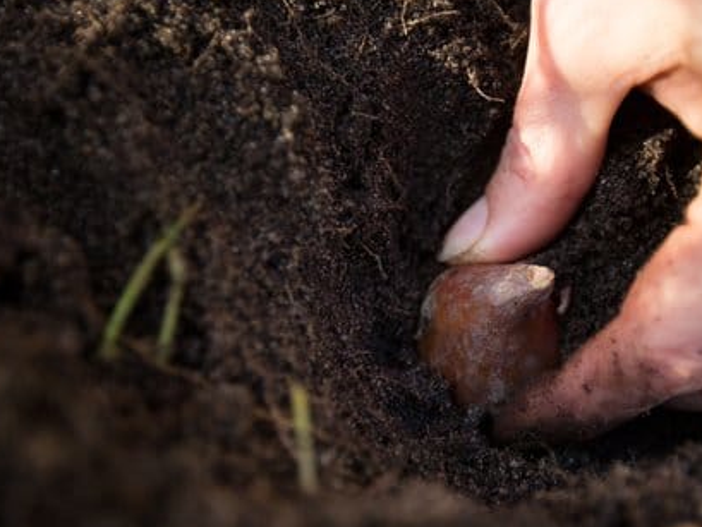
A grasp on the brown bulb at [490, 328] requires a jaw opening of about 28 mm.
